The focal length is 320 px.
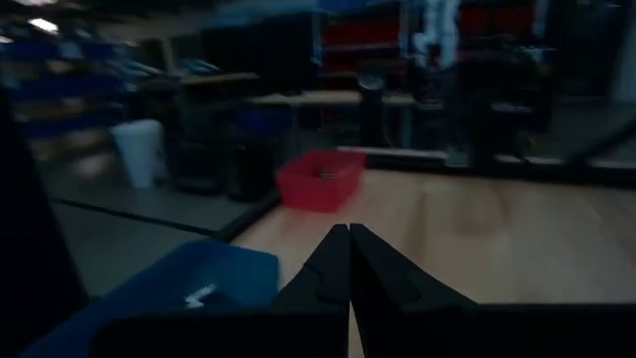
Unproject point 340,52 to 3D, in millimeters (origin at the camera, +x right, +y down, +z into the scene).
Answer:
(246, -1588, 3930)

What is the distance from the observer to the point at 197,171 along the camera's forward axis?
2.97 meters

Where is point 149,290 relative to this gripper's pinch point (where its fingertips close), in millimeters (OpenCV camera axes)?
(-189, 95, 225)

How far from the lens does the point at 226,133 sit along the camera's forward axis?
3.09 metres

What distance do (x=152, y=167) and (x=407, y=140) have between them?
259.4 centimetres

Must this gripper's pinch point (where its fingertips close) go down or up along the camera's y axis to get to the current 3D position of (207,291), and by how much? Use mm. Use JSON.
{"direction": "down", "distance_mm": 109}

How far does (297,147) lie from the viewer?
3592 millimetres

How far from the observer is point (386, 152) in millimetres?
897

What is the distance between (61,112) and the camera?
12.569ft

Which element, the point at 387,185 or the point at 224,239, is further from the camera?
the point at 387,185

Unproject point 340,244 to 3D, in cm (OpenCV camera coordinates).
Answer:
(0.5, 1.7, 8.7)

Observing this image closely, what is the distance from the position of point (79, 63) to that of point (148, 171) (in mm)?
1847

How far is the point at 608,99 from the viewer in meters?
3.93

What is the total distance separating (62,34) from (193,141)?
2.46m

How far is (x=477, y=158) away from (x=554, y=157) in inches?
6.75

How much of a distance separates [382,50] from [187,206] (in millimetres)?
2773

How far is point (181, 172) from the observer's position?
120.27 inches

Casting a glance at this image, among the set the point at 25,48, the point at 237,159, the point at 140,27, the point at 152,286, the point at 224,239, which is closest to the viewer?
the point at 152,286

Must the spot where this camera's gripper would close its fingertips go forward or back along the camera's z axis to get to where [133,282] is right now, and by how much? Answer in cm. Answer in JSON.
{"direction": "forward", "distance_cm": 21.0}

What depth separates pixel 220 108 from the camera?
3.64 meters

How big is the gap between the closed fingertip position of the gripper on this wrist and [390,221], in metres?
0.44

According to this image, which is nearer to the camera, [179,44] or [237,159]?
[237,159]

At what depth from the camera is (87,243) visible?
7.382 feet

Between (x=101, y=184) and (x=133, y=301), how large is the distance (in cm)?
378.9

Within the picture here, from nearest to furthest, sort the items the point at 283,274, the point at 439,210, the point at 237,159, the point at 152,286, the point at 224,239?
the point at 152,286
the point at 283,274
the point at 224,239
the point at 439,210
the point at 237,159

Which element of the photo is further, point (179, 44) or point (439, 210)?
point (179, 44)

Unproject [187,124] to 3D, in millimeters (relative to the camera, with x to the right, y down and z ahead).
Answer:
(-1465, -630, 3534)
